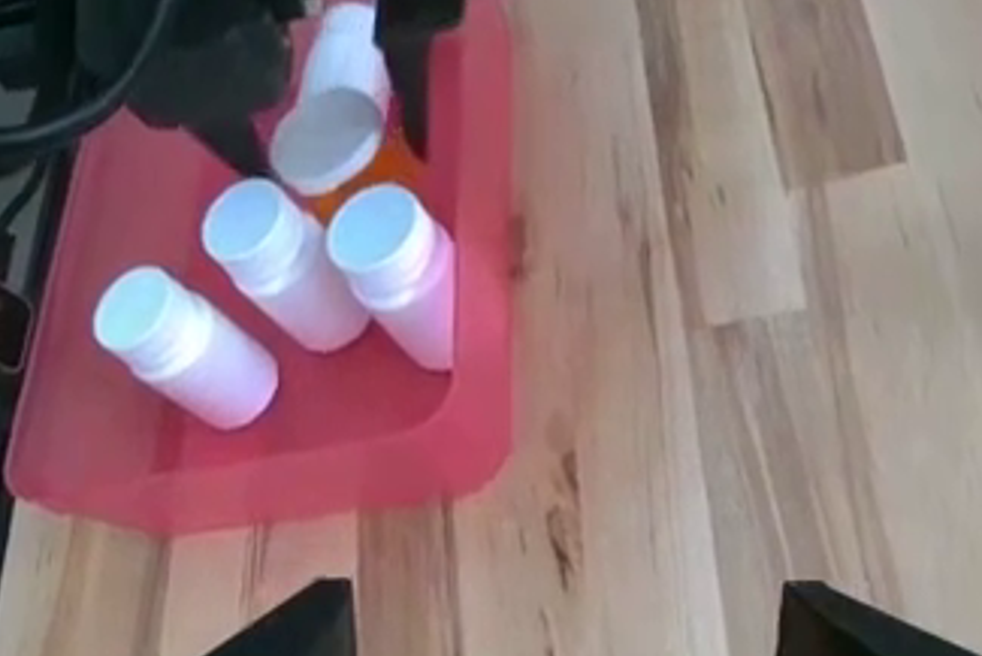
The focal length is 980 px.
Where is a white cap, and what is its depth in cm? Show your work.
Position in the image: (327, 140)
Endpoints: (284, 182), (368, 98)
Apparent size = sqrt((368 - 284)**2 + (182 - 98)**2) = 119 px
True size ~ 4.4 cm
Depth = focal length * true size / apparent size = 980 * 4.4 / 119 = 36.2 cm
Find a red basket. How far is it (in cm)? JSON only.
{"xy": [361, 461], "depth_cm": 32.5}
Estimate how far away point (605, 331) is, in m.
0.37
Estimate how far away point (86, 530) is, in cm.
43.1
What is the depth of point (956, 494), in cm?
29.8
